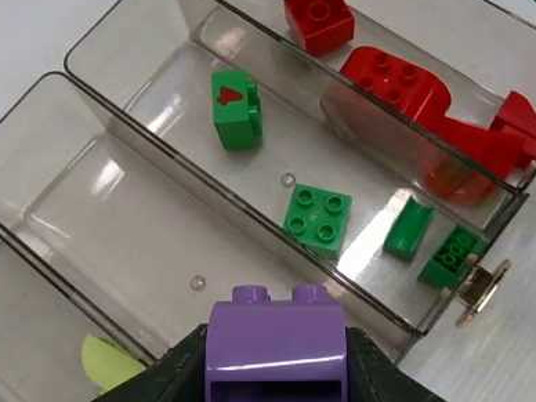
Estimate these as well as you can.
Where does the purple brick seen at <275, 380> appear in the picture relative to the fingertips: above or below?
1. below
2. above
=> 1. below
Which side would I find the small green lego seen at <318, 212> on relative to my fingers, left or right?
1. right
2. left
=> 1. right
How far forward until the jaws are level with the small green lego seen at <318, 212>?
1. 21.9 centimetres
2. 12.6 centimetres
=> 2. 12.6 centimetres
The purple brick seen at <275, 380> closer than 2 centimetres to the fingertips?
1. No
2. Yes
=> 1. No
